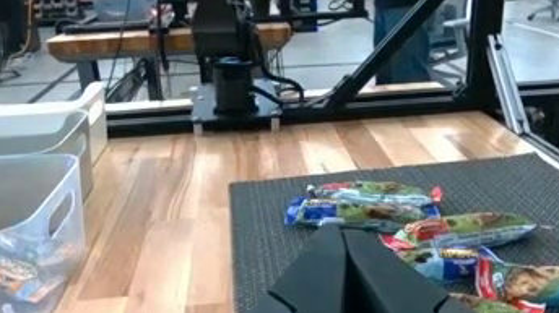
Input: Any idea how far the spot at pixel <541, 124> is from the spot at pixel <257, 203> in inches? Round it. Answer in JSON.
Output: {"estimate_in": 19}
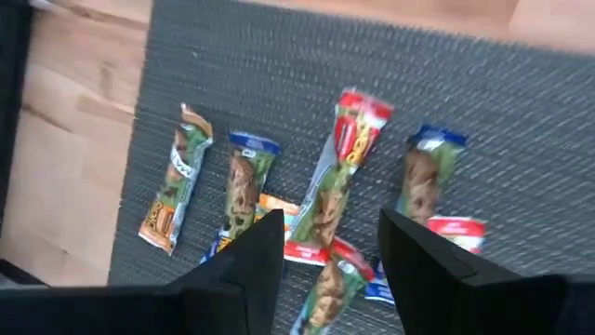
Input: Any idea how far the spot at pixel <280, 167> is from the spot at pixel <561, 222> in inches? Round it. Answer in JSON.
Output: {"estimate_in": 8}
